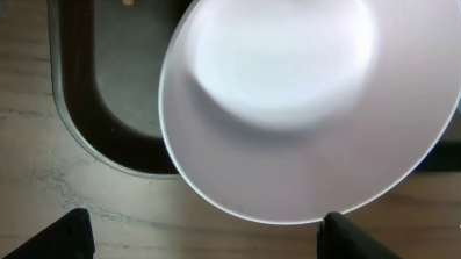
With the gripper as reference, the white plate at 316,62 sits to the right.
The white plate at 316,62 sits 18.3 cm from the camera.
